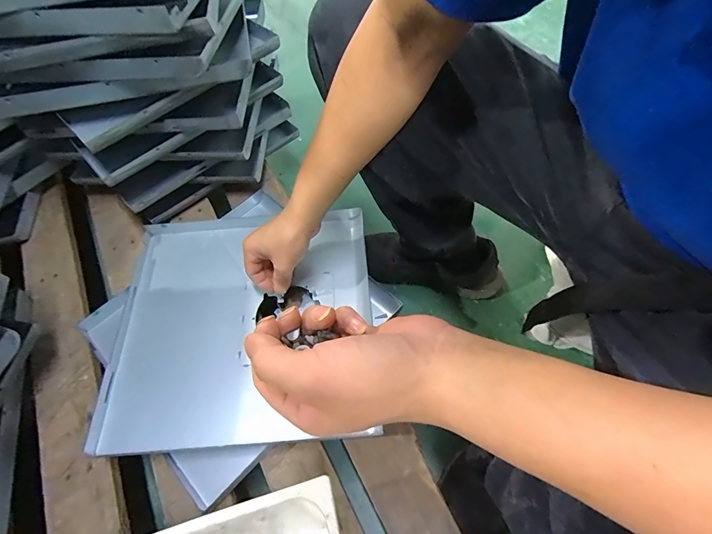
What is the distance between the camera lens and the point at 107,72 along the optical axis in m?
0.440

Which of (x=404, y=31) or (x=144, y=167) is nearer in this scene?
(x=404, y=31)

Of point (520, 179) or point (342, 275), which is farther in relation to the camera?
point (342, 275)

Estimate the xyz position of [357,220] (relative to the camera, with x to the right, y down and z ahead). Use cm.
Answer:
(0.3, -7.4, 56.6)

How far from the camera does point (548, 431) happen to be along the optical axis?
0.534ft

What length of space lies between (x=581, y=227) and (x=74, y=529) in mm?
643

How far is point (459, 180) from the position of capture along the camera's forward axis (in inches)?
17.59

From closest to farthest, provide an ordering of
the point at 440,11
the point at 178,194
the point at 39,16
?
the point at 440,11
the point at 39,16
the point at 178,194

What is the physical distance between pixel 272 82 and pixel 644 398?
0.618 meters

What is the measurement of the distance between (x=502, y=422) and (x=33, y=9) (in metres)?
0.582

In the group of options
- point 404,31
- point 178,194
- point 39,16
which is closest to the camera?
point 404,31

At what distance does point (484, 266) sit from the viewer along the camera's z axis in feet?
1.906

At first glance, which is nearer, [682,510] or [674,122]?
[682,510]

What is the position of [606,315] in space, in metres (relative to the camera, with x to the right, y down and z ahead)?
(0.225, 0.043, 0.318)

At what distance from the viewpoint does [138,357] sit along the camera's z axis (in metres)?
0.476

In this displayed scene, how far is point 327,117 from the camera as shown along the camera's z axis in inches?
14.32

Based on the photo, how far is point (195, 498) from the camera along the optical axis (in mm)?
395

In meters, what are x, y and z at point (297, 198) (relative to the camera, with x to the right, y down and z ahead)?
(-0.067, -0.079, 0.408)

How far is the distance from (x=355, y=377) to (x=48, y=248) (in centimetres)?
66.0

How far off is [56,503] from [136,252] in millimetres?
350

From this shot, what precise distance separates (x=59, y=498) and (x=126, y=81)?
507 millimetres

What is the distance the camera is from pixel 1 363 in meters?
0.409

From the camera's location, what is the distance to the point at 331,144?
36.7 cm
